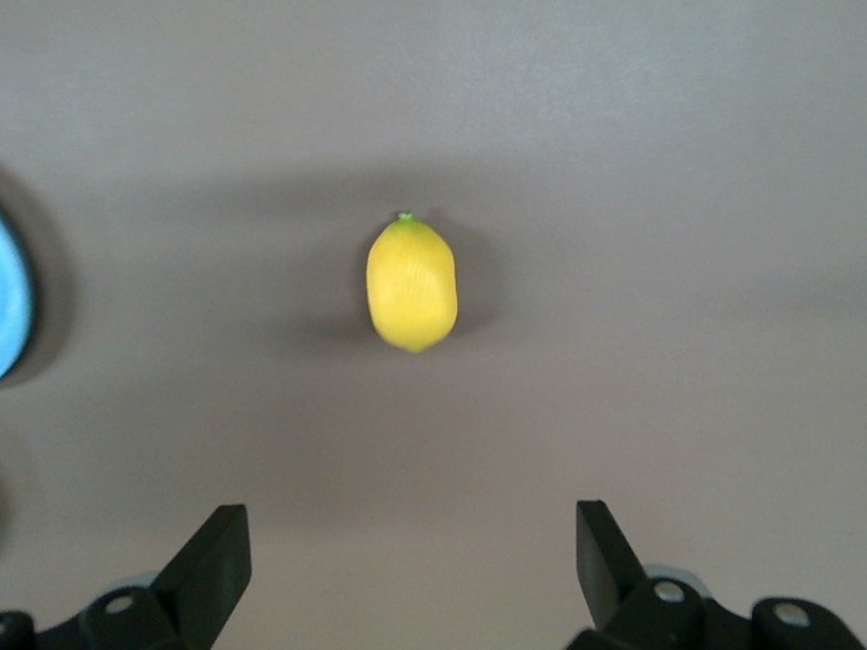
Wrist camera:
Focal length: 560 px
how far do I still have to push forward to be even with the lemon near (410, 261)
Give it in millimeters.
194

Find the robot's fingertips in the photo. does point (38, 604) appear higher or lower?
lower

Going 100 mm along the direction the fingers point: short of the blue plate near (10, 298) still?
yep

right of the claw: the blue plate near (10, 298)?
nope

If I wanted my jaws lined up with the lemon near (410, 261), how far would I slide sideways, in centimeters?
left: 1.2

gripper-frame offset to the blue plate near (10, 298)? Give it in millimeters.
left: 308, up: 38, forward: 248

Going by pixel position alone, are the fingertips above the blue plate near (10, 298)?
nope

